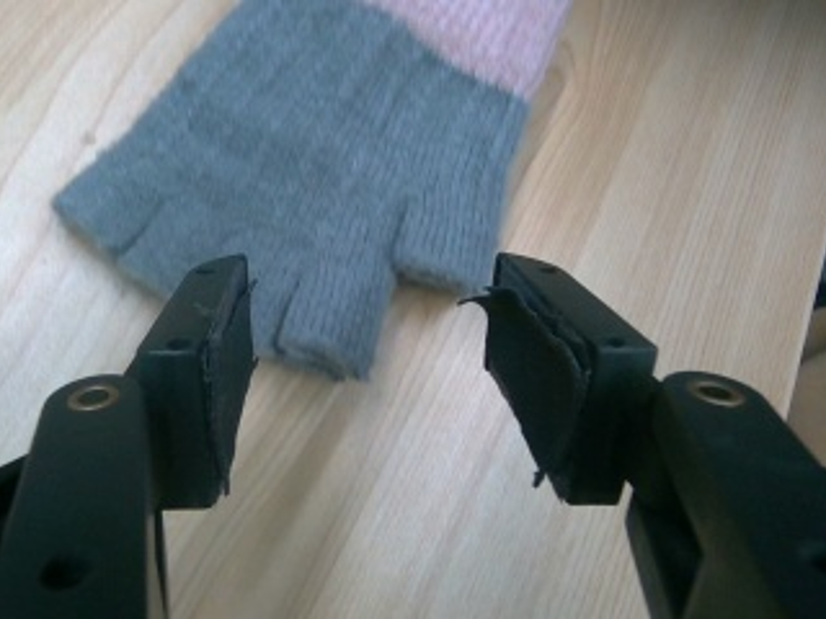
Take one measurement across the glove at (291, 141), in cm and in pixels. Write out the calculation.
Real span: about 11.3 cm
Edge pixels: (153, 101), (504, 205)
Span in the image = sqrt((504 - 153)^2 + (205 - 101)^2) = 366 px
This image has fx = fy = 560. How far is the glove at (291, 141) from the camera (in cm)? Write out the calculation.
Distance = focal length * real span / span in the image = 560 * 11.3 / 366 = 17.3 cm
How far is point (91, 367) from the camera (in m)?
0.151
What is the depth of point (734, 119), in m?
0.213
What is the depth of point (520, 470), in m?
0.161
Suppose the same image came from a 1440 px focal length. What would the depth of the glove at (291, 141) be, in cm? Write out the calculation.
Distance = focal length * real span / span in the image = 1440 * 11.3 / 366 = 44.5 cm
